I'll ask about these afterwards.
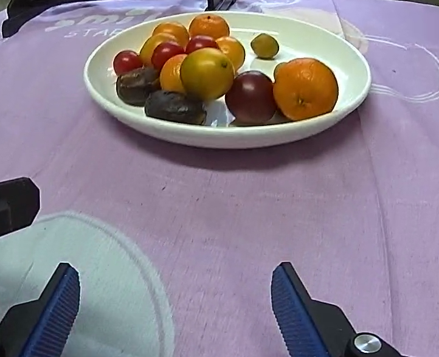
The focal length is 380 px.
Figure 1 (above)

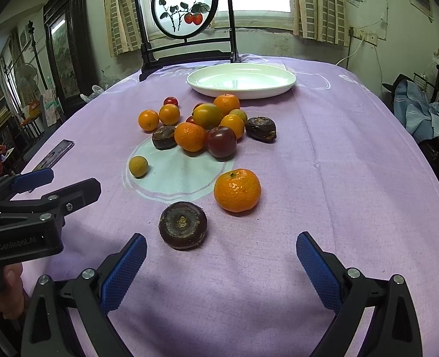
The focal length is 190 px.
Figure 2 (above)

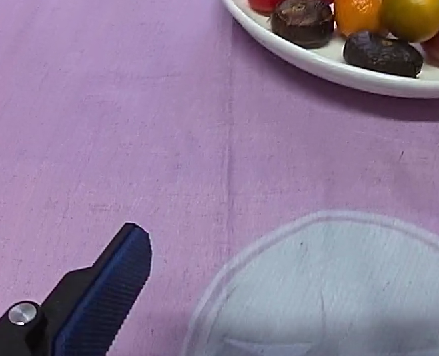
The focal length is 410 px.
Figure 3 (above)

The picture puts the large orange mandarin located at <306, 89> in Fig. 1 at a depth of 23.8 centimetres.
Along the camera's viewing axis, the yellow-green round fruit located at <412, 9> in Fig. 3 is 19.9 centimetres out.
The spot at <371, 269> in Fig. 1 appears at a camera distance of 19.3 centimetres.
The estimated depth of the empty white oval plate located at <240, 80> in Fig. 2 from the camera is 43.0 centimetres.
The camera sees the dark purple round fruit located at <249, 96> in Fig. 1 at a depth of 26.2 centimetres.
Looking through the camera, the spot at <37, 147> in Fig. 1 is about 27.8 centimetres away.
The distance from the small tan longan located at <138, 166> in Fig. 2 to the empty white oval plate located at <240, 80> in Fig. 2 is 35.6 centimetres.
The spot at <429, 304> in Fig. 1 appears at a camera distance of 17.1 centimetres.
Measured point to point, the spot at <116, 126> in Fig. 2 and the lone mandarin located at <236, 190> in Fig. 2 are 31.6 centimetres apart.
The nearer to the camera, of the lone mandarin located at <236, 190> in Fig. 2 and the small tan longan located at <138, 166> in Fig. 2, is the lone mandarin.
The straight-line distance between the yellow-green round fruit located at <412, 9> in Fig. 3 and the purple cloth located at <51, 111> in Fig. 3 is 23.1 centimetres.
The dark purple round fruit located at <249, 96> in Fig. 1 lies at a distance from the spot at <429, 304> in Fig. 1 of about 18.0 centimetres.
